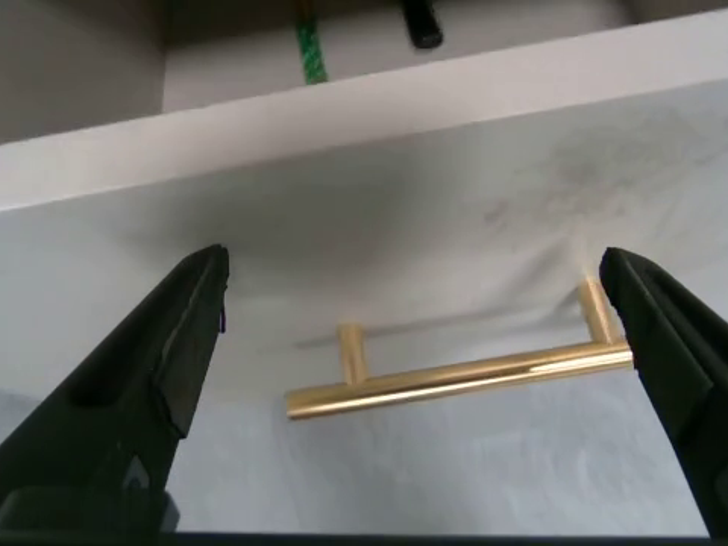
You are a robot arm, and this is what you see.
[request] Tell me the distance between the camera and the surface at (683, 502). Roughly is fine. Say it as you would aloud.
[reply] fifty-four centimetres
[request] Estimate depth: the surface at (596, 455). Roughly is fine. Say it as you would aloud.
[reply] fifty-eight centimetres
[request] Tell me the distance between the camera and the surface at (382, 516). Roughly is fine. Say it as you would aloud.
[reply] sixty centimetres
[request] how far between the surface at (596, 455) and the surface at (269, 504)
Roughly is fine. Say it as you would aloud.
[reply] forty-one centimetres
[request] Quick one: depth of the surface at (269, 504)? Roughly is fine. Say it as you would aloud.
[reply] sixty-three centimetres
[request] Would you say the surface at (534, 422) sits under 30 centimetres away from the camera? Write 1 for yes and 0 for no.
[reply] 0
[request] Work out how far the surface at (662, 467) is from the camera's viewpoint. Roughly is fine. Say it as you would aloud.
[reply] fifty-six centimetres
